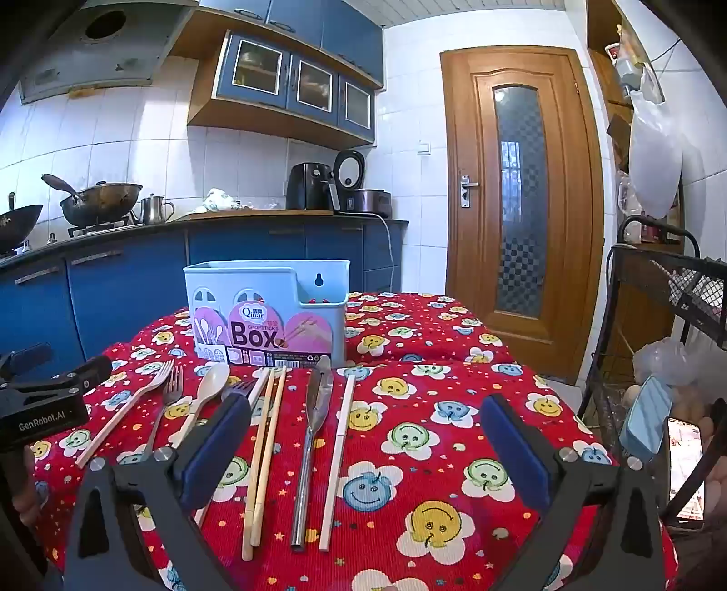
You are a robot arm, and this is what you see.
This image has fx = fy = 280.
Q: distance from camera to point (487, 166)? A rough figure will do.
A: 1.21 meters
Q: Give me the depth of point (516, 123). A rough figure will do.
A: 1.04 meters
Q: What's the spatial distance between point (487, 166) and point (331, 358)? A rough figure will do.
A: 1.41 meters
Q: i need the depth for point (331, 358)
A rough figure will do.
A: 0.29 meters
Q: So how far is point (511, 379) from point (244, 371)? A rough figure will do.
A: 0.27 meters
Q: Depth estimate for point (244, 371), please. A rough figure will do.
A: 0.27 meters
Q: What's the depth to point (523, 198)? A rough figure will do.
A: 1.16 meters
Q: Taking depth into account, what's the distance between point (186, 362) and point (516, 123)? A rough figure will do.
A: 1.65 meters
